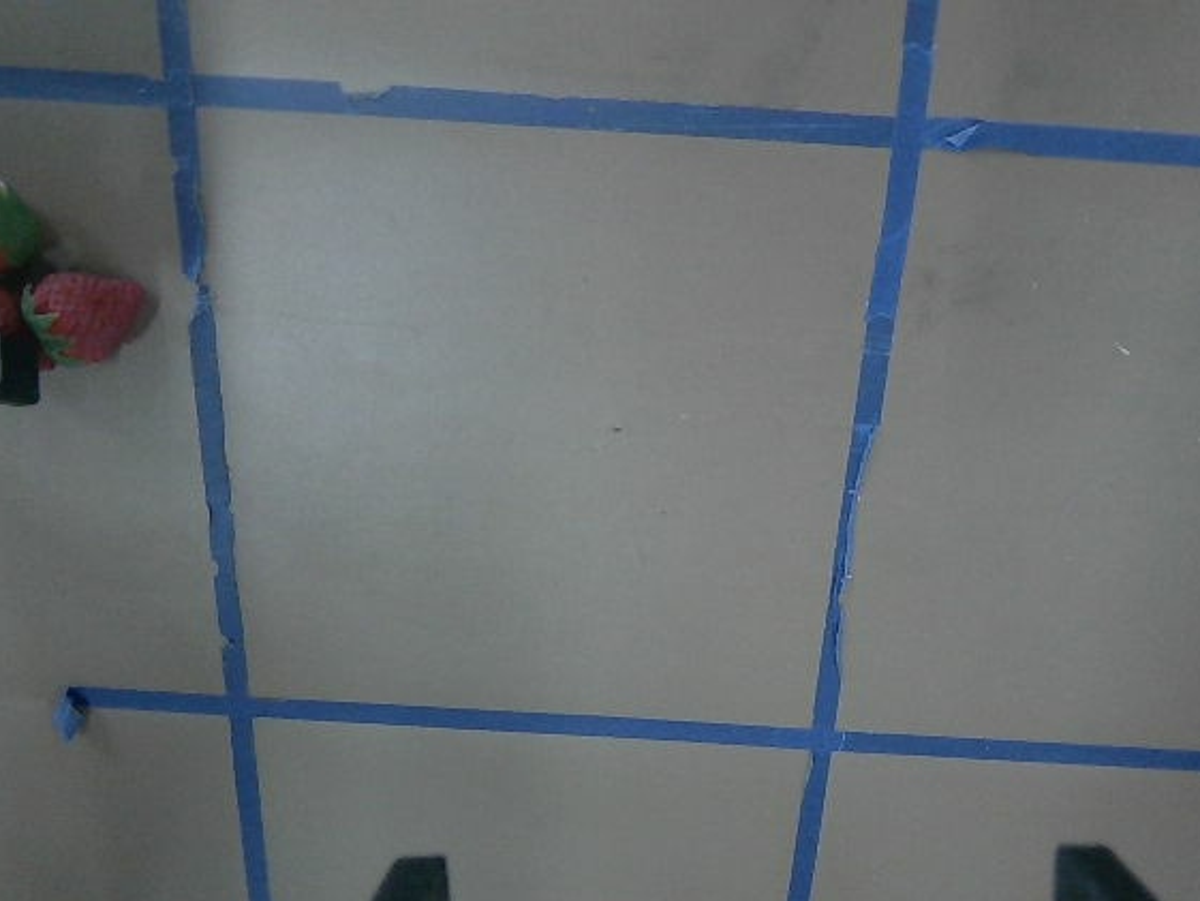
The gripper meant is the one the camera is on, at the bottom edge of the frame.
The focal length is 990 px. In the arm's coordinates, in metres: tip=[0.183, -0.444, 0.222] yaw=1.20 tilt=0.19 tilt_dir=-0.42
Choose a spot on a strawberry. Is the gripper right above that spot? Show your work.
Strawberry: pixel (80, 315)
Going straight down, the gripper lands at: (711, 493)
Offset right in the picture ≈ -0.214 m
Offset up in the picture ≈ 0.075 m
Picture right, in the arm's axes = (cos(yaw), sin(yaw)) = (cos(1.20), sin(1.20)) = (0.362, 0.932)
Picture up, in the arm's axes = (-sin(yaw), cos(yaw)) = (-0.932, 0.362)
Move = offset right · picture right + offset up · picture up = -0.214 · (0.362, 0.932) + 0.075 · (-0.932, 0.362) = (-0.147, -0.172) m
Target = tip + move = (0.183, -0.444) + (-0.147, -0.172) = (0.036, -0.616) m
Distance to move = √((-0.147)² + (-0.172)²) = 0.226 m
Lined up (within 0.02 m)? 0.226 ≥ 0.02, so no
